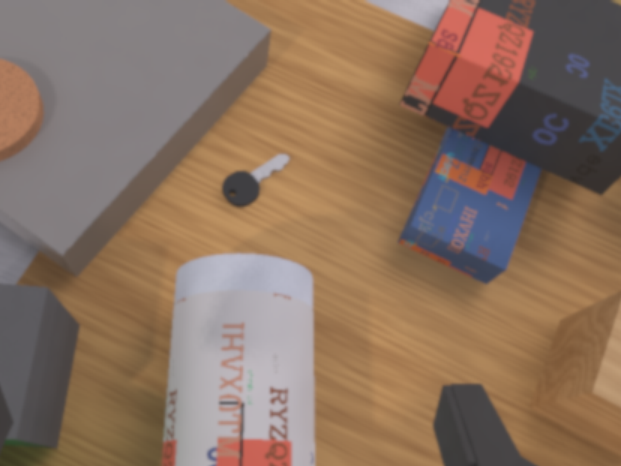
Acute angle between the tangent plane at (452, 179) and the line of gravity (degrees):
90°
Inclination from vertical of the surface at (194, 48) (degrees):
90°
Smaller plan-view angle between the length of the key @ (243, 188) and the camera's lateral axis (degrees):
40°
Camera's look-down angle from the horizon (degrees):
64°
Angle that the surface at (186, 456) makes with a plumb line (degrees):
49°
